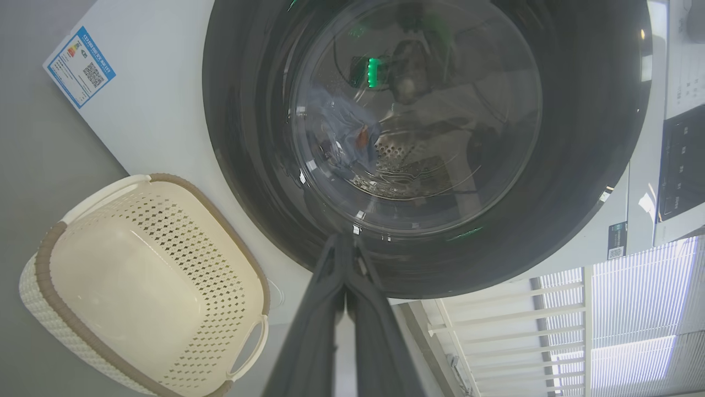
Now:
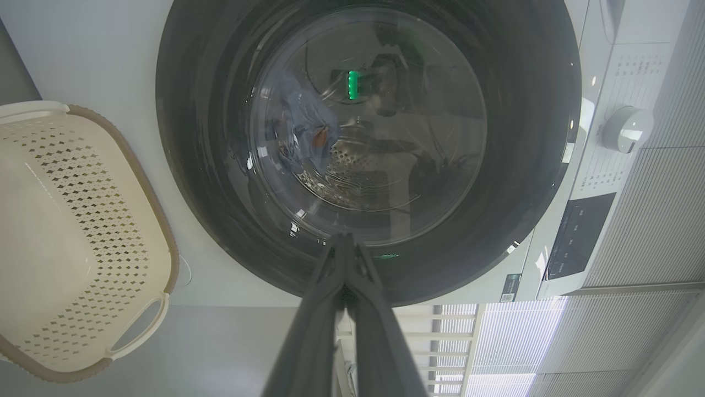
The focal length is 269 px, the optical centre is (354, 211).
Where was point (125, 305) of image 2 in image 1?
[234, 332]
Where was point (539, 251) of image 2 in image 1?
[642, 190]
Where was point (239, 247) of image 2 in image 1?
[315, 261]
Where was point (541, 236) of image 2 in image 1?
[640, 172]
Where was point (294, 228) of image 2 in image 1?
[356, 230]
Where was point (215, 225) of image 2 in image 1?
[289, 245]
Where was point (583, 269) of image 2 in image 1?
[703, 199]
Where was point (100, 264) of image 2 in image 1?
[207, 301]
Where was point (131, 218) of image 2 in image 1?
[222, 255]
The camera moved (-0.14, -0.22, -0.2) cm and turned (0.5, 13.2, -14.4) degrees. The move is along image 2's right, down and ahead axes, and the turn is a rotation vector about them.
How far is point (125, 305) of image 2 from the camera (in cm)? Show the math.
Same point in image 1: (234, 332)
Lens distortion: too large to triangulate
Depth ≈ 39.1 cm
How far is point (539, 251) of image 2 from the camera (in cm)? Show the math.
Same point in image 1: (642, 190)
Lens distortion: too large to triangulate
Depth ≈ 42.0 cm
